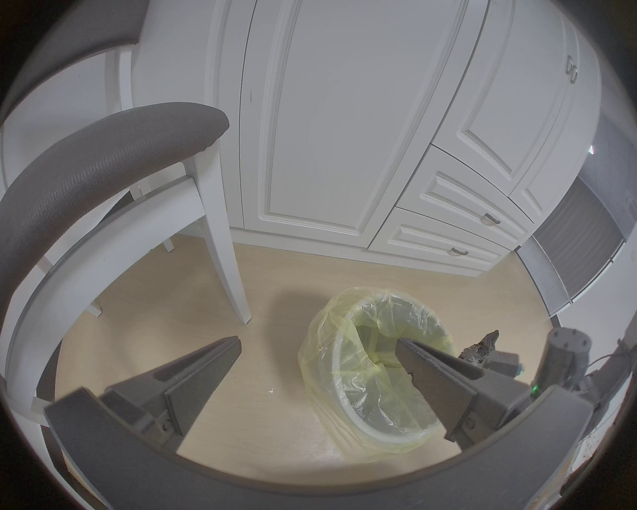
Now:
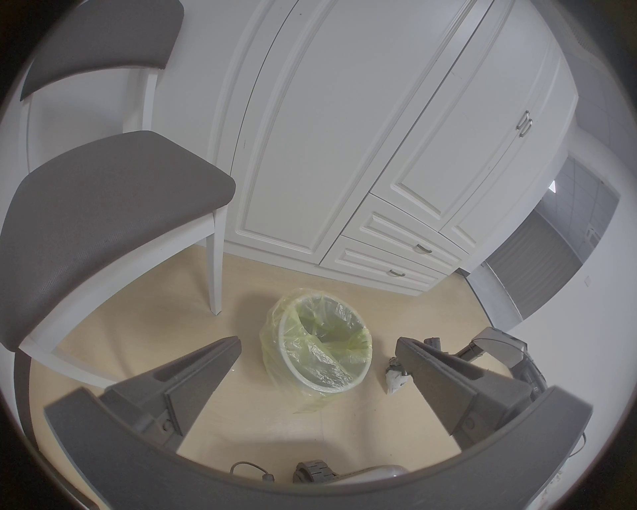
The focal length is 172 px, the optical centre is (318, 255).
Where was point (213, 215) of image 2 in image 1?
[194, 182]
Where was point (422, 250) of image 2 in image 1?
[490, 221]
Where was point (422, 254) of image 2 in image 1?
[490, 225]
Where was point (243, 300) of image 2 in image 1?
[277, 301]
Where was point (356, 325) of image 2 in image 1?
[434, 331]
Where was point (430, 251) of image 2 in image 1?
[498, 222]
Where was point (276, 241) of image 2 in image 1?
[312, 223]
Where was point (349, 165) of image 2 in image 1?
[402, 105]
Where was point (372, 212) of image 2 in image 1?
[435, 172]
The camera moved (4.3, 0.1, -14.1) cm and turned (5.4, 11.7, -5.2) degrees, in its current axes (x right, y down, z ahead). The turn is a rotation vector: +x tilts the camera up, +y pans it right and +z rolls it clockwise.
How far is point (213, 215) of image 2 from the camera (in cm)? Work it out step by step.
Match in image 1: (194, 182)
Lens distortion: too large to triangulate
Depth by eye ≈ 24.6 cm
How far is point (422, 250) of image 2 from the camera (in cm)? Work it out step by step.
Match in image 1: (490, 221)
Lens distortion: too large to triangulate
Depth by eye ≈ 71.3 cm
